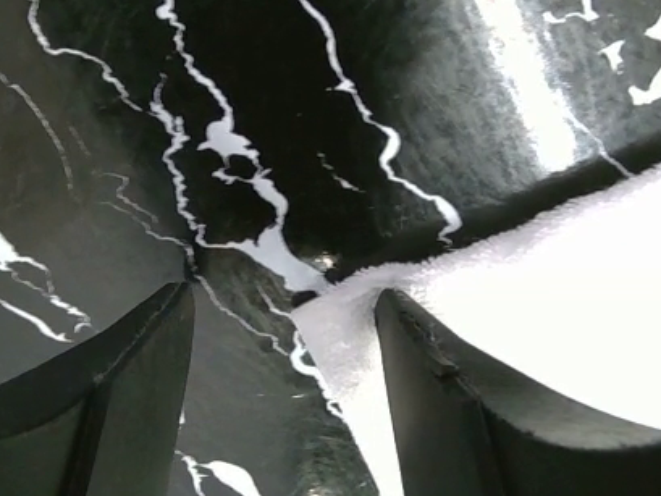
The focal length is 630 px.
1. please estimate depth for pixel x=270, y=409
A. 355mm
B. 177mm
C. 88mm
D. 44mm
B. 177mm
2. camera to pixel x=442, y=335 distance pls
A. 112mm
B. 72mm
A. 112mm
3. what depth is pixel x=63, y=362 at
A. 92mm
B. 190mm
A. 92mm
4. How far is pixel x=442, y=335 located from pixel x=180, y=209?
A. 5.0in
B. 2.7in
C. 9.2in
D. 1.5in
B. 2.7in
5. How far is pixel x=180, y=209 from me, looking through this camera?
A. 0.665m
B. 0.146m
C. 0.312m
B. 0.146m
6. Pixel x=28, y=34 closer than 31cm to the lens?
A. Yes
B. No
A. Yes
